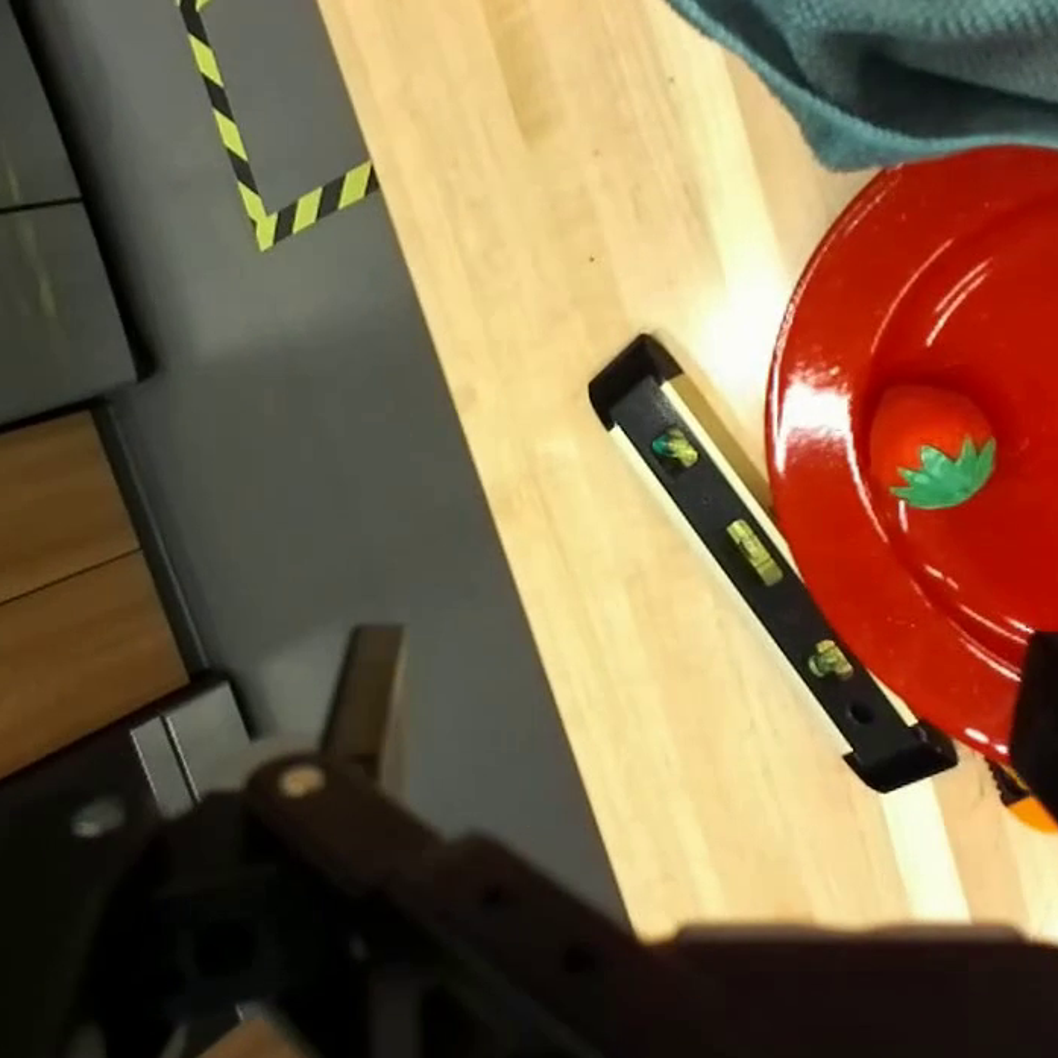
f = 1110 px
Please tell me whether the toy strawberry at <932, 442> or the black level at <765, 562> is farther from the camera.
I'd go with the black level.
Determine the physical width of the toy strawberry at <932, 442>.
The toy strawberry at <932, 442>: about 4.4 cm.
